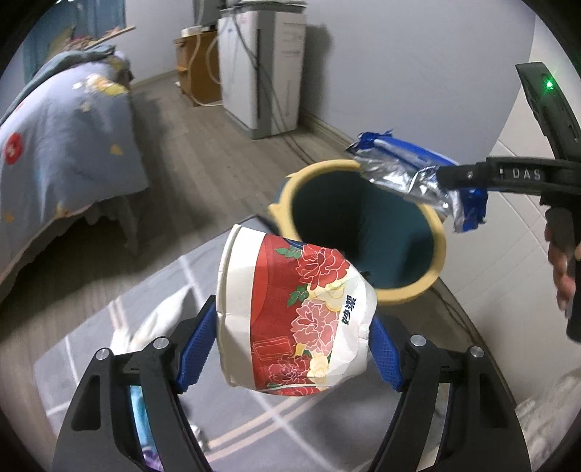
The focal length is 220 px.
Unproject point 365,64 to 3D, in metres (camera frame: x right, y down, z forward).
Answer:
(0.250, -0.593, 0.552)

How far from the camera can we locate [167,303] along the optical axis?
0.221 metres

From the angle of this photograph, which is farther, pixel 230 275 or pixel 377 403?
pixel 377 403

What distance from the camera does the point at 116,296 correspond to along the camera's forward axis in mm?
452

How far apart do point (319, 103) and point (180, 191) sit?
0.676 meters

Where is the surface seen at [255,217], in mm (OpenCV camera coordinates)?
(-53, -34, 333)

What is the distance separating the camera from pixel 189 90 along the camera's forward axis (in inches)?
42.46

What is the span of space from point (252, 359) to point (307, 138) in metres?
0.975

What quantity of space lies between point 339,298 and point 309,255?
2.6 centimetres

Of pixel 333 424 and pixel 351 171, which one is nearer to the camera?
pixel 333 424

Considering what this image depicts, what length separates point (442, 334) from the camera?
17.63 inches

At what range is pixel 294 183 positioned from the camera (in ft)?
1.068

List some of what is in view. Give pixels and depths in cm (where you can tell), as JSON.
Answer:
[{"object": "crumpled paper cup", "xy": [290, 320], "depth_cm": 10.5}, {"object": "white appliance", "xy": [264, 69], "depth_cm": 64.8}, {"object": "grey rug", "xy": [90, 348]}]

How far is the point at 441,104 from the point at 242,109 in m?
0.780

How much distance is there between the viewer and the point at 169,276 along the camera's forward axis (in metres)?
0.263

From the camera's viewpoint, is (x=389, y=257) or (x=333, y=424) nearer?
(x=333, y=424)

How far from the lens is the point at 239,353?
0.103 m

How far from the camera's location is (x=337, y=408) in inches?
7.29
